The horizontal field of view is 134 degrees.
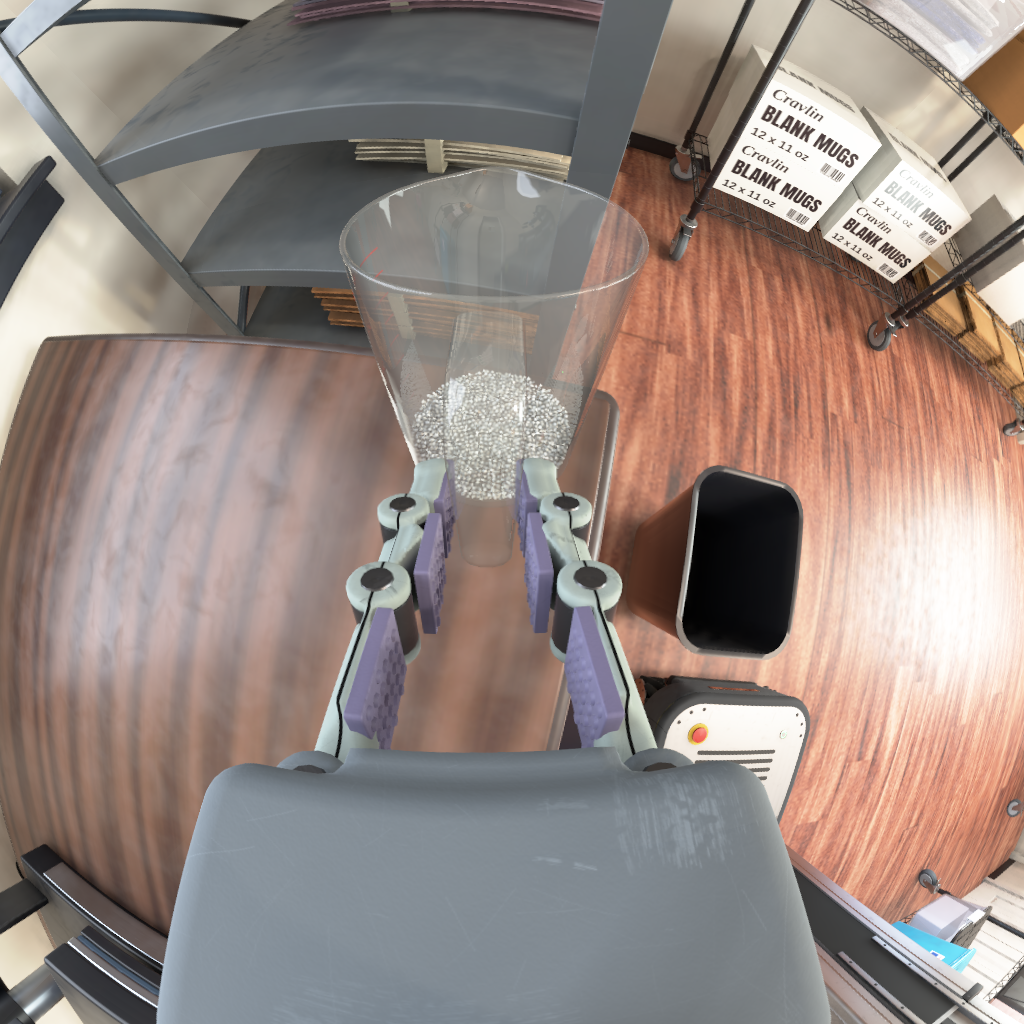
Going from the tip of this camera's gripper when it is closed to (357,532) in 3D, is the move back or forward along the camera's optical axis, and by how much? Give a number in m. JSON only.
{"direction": "forward", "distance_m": 0.158}

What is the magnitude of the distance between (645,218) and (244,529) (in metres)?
1.527

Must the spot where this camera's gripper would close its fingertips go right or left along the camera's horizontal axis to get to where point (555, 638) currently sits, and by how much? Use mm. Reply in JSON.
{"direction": "right", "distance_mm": 19}

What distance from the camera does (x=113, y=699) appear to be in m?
0.259

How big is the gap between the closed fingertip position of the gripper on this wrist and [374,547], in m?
0.182

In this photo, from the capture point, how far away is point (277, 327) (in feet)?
1.766

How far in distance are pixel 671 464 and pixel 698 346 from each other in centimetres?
39.2

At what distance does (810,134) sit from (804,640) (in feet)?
4.693

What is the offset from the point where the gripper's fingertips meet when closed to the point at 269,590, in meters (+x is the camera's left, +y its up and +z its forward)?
(0.172, -0.058, 0.147)

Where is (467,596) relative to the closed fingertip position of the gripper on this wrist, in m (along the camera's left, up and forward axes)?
(0.022, -0.057, 0.155)

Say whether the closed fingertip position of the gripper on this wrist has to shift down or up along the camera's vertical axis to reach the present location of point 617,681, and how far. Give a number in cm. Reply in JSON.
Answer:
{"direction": "down", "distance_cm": 3.0}

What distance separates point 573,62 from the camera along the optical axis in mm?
188

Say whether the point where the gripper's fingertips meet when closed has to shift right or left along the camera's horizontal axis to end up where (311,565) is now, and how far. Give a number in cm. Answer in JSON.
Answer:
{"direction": "left", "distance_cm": 13.7}

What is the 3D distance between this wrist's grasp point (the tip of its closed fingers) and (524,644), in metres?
0.178

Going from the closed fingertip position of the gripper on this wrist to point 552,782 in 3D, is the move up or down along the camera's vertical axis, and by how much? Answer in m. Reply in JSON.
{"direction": "down", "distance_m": 0.033}

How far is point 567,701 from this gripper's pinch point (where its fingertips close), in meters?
0.207

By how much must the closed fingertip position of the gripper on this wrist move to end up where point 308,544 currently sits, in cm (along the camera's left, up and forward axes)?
(14.0, -2.3, 15.4)

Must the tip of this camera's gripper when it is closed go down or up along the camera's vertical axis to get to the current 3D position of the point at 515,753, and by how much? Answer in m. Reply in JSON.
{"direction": "down", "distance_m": 0.032}

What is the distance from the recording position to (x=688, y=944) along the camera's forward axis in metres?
0.026

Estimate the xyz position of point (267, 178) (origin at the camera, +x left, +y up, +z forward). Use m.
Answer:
(0.311, 0.424, 0.377)
